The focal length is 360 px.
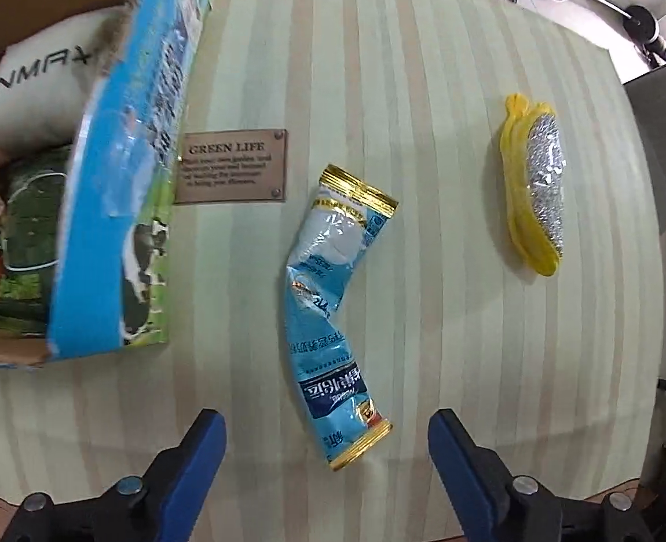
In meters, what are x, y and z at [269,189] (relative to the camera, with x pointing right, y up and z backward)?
(-0.036, 0.047, -0.200)

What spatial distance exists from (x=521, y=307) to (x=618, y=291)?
0.112m

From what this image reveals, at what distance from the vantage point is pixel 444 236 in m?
0.209

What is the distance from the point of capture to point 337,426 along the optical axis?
175mm

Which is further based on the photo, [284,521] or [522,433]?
[522,433]

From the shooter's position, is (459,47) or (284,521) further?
(459,47)

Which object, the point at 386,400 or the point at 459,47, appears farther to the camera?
the point at 459,47

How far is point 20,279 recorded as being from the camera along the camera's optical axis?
4.87 inches

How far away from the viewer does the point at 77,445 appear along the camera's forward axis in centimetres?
16.9

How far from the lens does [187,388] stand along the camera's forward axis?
7.21 inches

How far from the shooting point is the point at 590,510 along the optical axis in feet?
0.187

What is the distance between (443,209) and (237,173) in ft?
0.412

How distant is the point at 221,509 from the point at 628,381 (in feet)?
1.104

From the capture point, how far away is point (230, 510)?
0.581 ft

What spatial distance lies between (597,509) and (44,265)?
0.228 metres

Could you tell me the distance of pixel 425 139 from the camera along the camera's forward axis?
215mm

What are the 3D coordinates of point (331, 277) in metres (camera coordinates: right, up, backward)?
(-0.001, -0.003, -0.179)

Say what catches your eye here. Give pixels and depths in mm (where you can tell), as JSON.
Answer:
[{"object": "white pillow", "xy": [46, 93]}, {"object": "yellow-rimmed silver scrubber", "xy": [538, 192], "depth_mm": 182}, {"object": "green packet", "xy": [31, 226], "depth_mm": 131}, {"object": "blue milk-powder sachet", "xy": [326, 328], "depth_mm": 178}, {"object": "small brown plaque", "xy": [234, 166], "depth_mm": 199}, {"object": "bench", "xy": [439, 168], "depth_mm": 214}]
